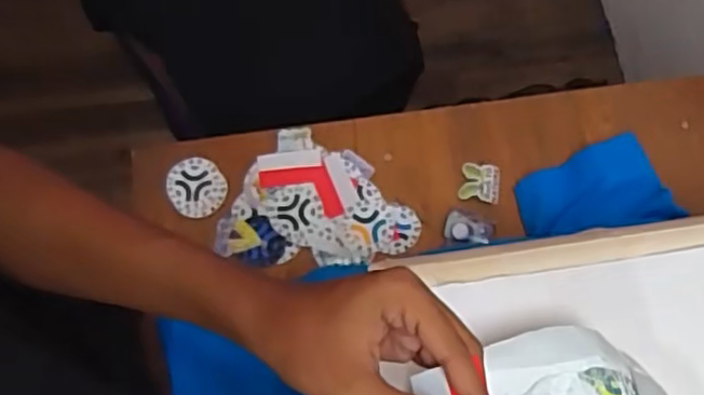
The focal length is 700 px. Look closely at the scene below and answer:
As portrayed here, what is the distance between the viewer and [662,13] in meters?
1.798

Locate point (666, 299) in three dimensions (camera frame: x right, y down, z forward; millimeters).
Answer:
(255, 83, 558)

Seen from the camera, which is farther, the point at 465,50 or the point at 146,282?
the point at 465,50

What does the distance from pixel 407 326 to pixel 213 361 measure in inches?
15.14

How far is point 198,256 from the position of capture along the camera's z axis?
40.3 centimetres

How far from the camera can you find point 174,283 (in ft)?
1.318

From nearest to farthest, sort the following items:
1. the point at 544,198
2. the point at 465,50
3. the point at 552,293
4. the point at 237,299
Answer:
the point at 237,299, the point at 552,293, the point at 544,198, the point at 465,50

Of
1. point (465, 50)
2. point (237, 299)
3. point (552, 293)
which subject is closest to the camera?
point (237, 299)

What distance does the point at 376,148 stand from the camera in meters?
0.781

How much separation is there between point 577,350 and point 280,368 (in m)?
0.274

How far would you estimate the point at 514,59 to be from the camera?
1.688 meters

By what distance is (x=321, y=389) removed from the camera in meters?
0.366

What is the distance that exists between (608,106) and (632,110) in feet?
0.095

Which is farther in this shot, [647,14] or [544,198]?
[647,14]

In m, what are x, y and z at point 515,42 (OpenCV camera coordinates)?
(0.400, -0.378, 1.696)

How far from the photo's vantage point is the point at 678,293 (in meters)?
0.560

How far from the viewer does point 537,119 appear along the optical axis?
0.770 metres

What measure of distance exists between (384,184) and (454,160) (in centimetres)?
8.1

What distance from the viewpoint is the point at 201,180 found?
77.2cm

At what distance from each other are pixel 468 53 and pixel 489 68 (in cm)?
6.4

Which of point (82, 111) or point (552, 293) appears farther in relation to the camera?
point (82, 111)

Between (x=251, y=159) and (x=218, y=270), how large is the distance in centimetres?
38.8

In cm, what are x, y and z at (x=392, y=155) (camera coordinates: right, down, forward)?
(4.5, -4.6, 77.6)
